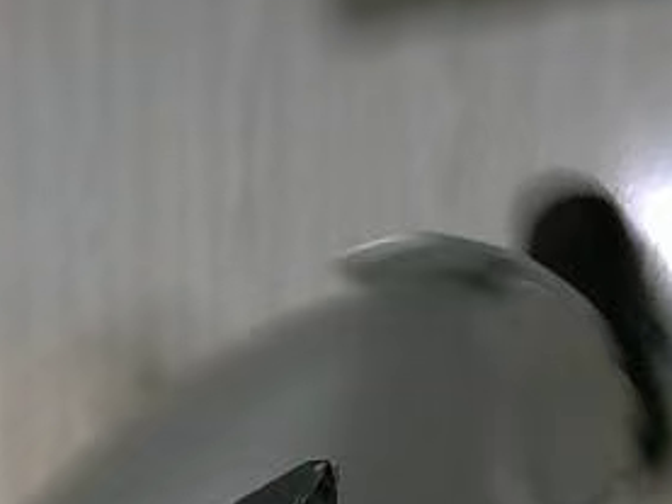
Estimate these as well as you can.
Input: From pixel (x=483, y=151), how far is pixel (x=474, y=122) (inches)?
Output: 0.7
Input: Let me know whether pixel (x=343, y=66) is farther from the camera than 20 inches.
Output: Yes.
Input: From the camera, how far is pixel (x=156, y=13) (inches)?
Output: 26.2
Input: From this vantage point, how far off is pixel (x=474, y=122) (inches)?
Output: 23.6
